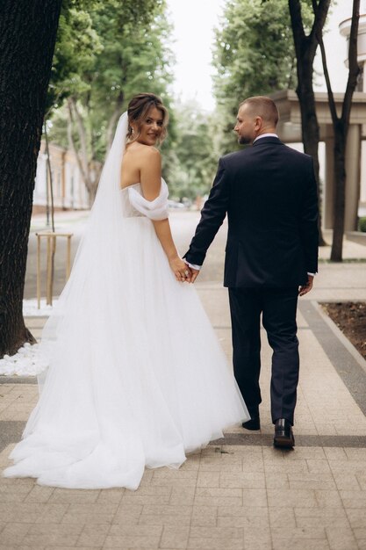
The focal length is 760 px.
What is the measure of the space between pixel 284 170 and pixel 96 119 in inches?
1591

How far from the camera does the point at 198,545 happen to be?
324 centimetres

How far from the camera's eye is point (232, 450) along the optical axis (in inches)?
180

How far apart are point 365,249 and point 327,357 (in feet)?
51.2

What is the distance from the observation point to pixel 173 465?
13.9ft

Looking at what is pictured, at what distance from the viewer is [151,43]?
36250mm

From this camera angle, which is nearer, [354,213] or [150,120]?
[150,120]

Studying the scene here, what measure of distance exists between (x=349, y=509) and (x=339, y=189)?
50.0 ft

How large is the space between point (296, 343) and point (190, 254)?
850mm

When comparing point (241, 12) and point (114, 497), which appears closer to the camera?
point (114, 497)

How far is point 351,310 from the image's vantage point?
1036 centimetres

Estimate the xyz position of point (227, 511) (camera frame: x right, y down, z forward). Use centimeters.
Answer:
(21, 112, 361)

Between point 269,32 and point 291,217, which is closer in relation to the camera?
point 291,217

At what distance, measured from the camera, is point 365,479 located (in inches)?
159

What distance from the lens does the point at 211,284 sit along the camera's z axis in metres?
13.6

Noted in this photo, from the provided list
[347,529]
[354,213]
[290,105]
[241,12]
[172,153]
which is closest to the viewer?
[347,529]

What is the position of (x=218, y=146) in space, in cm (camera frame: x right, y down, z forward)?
(212, -757, 4488)

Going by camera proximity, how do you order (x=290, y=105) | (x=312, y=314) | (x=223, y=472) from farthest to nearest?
1. (x=290, y=105)
2. (x=312, y=314)
3. (x=223, y=472)

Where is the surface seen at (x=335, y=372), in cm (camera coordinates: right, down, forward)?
(135, 86, 672)

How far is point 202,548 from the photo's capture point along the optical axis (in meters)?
3.21

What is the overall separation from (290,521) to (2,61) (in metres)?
4.70

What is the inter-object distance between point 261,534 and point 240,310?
1.64m

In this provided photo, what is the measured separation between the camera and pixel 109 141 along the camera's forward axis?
137 ft
